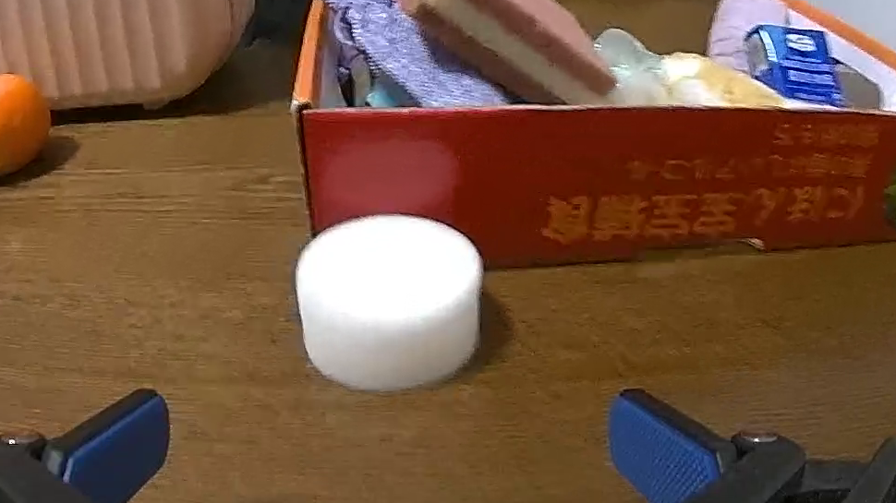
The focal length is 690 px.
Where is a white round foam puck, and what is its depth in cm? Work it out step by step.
Location: (389, 303)
Opposite edges: (296, 304), (481, 304)
Span in the image = 481 − 296 = 185 px
Real span ≈ 5.9 cm
Depth = focal length × real span / span in the image = 690 × 5.9 / 185 = 22.0 cm
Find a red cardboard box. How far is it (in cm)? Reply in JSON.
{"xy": [626, 183], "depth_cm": 25.1}
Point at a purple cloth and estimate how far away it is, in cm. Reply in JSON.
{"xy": [404, 42], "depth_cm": 29.1}
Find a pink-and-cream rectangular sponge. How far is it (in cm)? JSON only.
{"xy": [502, 10], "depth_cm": 26.5}
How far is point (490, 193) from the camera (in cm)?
25.1
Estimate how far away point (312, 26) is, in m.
0.321
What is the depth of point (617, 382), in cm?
21.8
